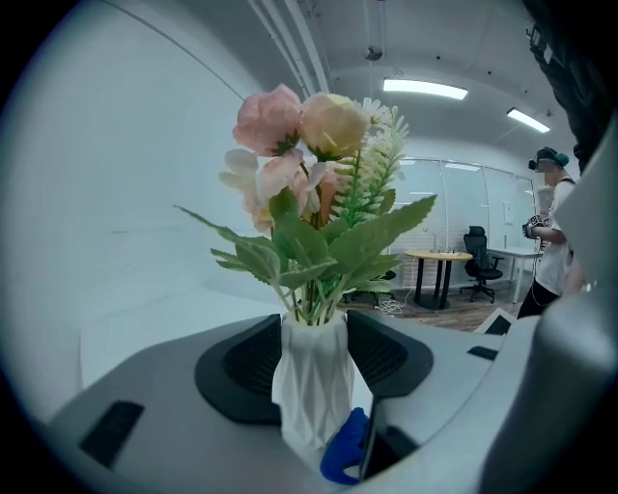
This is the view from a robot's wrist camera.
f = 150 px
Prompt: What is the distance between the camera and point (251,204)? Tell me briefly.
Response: Measured from the camera, point (251,204) is 7.4 cm away.

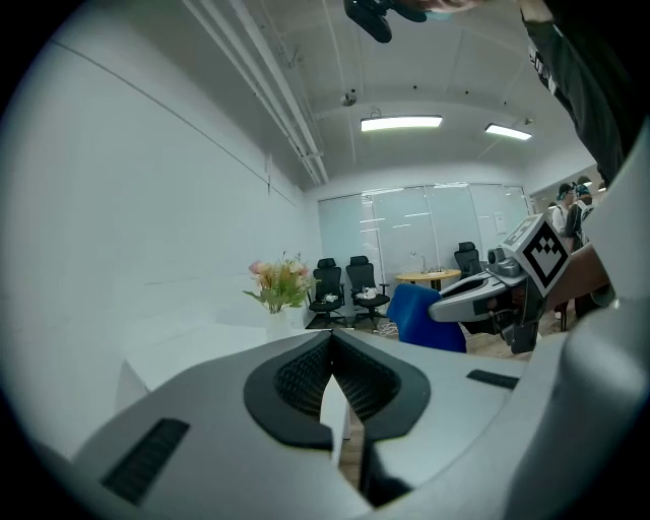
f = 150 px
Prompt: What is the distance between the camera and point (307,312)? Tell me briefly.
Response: Measured from the camera, point (307,312) is 251.3 cm away.

